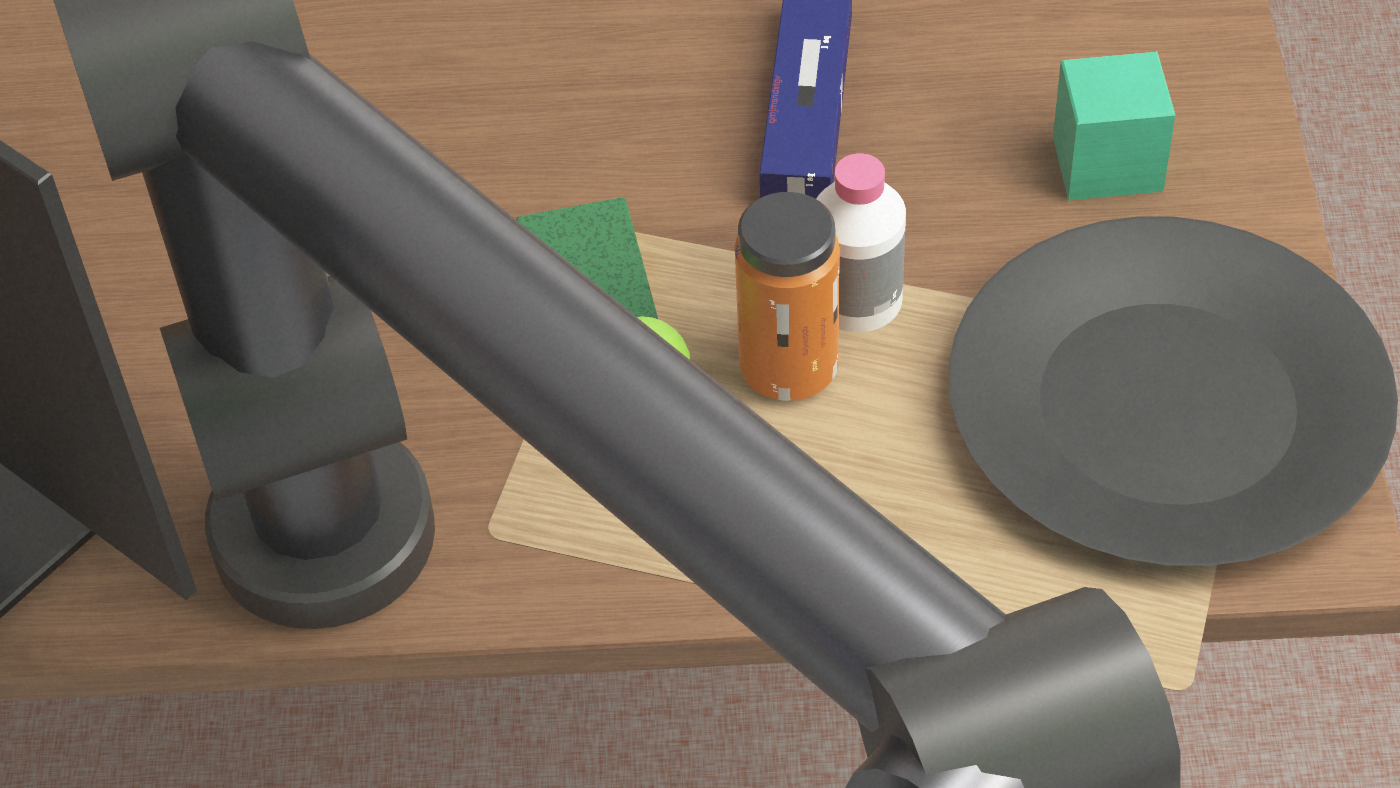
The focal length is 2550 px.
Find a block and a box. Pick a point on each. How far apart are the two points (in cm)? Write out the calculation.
Block: at (1113, 125), depth ≈ 161.9 cm
Box: at (806, 97), depth ≈ 169.2 cm
Offset across the image ≈ 19.3 cm
Depth offset = 169.2 − 161.9 = 7.3 cm
Straight-line distance = √(offset across the image² + depth offset²) = √(19.3² + 7.3²) = 20.6 cm
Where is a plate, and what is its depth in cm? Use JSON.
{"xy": [1173, 391], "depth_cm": 156.7}
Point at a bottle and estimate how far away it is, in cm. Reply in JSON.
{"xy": [867, 243], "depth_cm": 154.5}
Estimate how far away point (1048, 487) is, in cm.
151.5
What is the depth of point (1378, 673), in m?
2.403
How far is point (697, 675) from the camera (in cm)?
243.0
